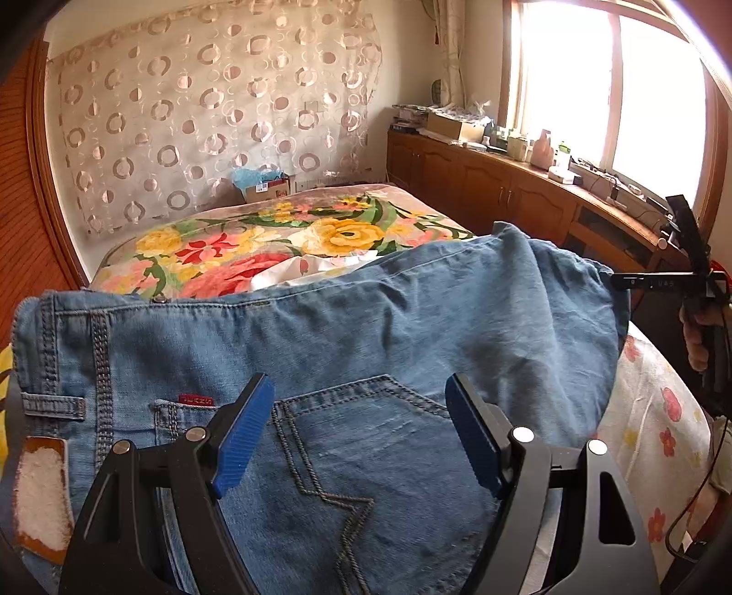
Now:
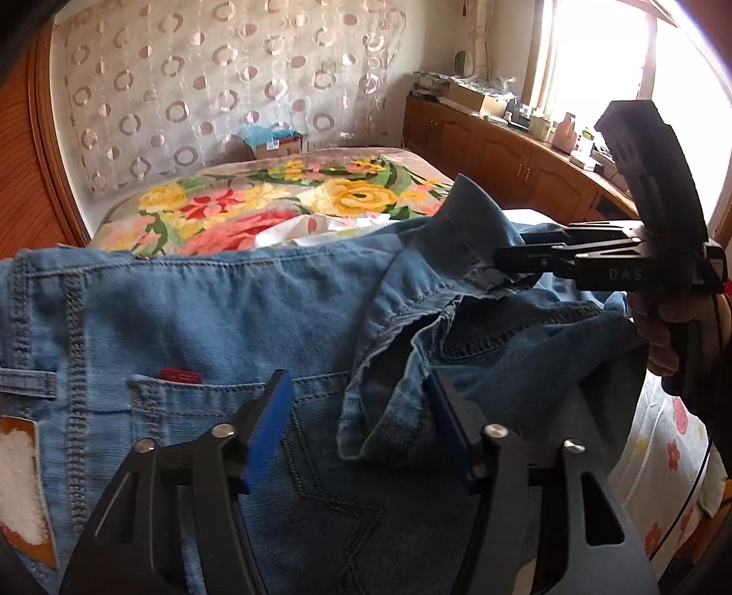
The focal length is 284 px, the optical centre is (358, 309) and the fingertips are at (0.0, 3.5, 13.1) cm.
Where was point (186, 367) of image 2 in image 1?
[201, 392]
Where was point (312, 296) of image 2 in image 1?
[304, 328]
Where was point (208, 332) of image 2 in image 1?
[218, 363]
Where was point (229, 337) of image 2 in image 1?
[236, 367]
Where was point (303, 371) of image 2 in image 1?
[299, 391]
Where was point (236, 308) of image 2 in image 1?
[240, 343]
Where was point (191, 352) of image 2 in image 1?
[204, 380]
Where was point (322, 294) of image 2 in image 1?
[313, 327]
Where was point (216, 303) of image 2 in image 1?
[223, 339]
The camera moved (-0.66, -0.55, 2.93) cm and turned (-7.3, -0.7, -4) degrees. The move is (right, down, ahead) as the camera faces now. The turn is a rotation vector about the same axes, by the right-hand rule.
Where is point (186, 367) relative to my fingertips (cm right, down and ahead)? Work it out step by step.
Same point in image 1: (201, 392)
Lens distortion: too large to triangulate
Depth by eye ≈ 11.6 cm
Right of the camera ≈ -8.2 cm
Down from the camera ≈ 2.8 cm
From the fingertips = (right, down, depth) - fingertips = (-8.2, 2.8, 11.6) - (0.0, 3.5, 13.1) = (-8.2, -0.7, -1.5) cm
Is that point where the fingertips would close? no
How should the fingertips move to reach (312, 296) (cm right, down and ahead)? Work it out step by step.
Same point in image 1: (304, 328)
Lens distortion: small
Corrected for the turn = (304, 328) rotated by (7.3, 0.7, 4) degrees = (308, 288)
Parallax in y = 288 - 296 = -8 px, too small to triangulate
Depth by eye ≈ 15.1 cm
Right of the camera = (x - centre x) · depth / focal length = (312 - 358) · 15.1 / 284 = -2.4 cm
Down from the camera = (y - centre y) · depth / focal length = (296 - 309) · 15.1 / 284 = -0.7 cm
From the fingertips = (right, down, depth) - fingertips = (-2.4, -0.7, 15.1) - (0.0, 3.5, 13.1) = (-2.4, -4.2, 2.0) cm
Is that point where the fingertips would close? no
